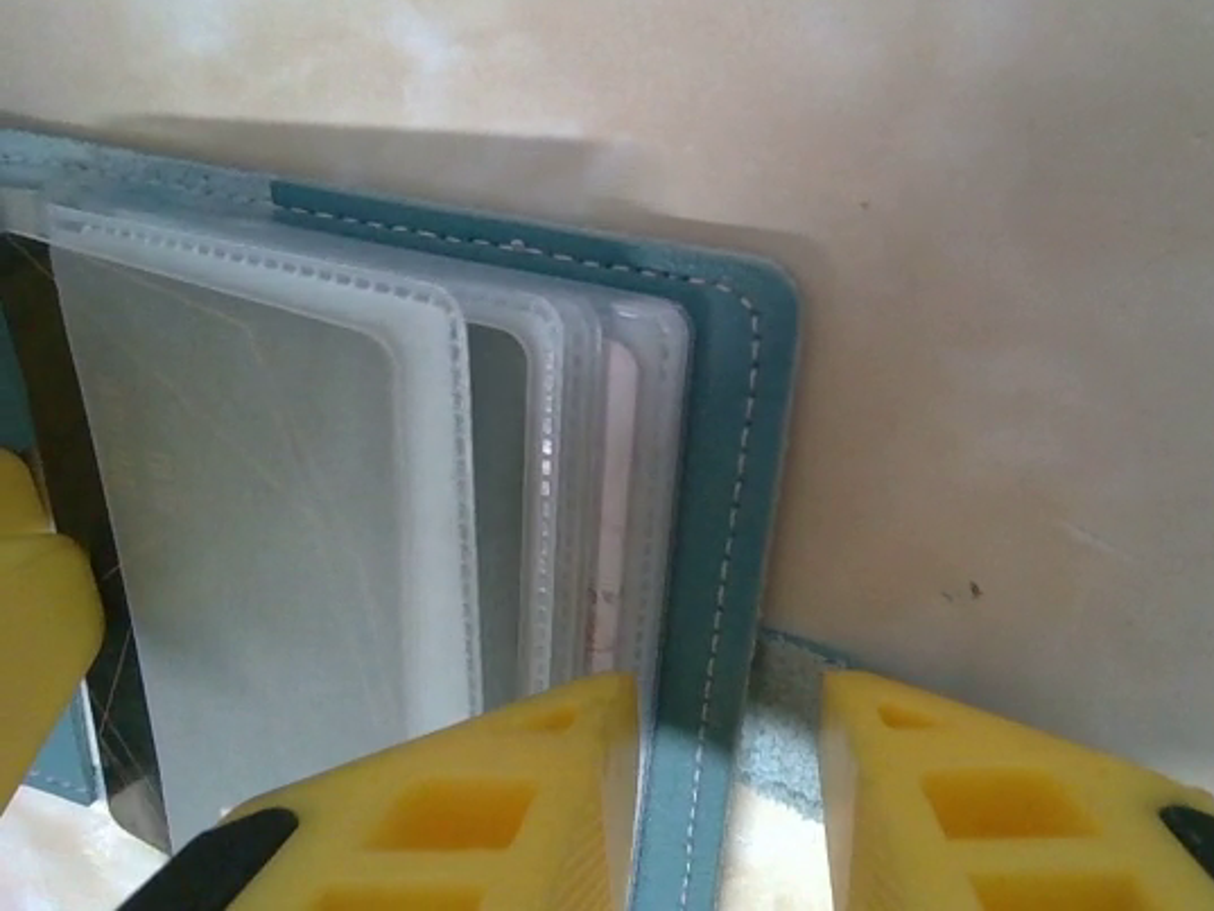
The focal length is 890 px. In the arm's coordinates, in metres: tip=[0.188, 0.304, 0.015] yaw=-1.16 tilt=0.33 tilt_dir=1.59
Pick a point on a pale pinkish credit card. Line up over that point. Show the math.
Pale pinkish credit card: pixel (616, 484)
Going straight down, the gripper lands at: (740, 692)
Error right in the image ≈ -0.012 m
Error up in the image ≈ 0.025 m
Image right, in the arm's axes = (cos(yaw), sin(yaw)) = (cos(-1.16), sin(-1.16)) = (0.399, -0.917)
Image up, in the arm's axes = (-sin(yaw), cos(yaw)) = (0.917, 0.399)
Move = error right · image right + error up · image up = -0.012 · (0.399, -0.917) + 0.025 · (0.917, 0.399) = (0.018, 0.021) m
New position = tip + move = (0.188, 0.304) + (0.018, 0.021) = (0.206, 0.325) m
Distance to move = √(0.018² + 0.021²) = 0.028 m
Lined up to begin with (within 0.02 m)? 0.028 ≥ 0.02, so no
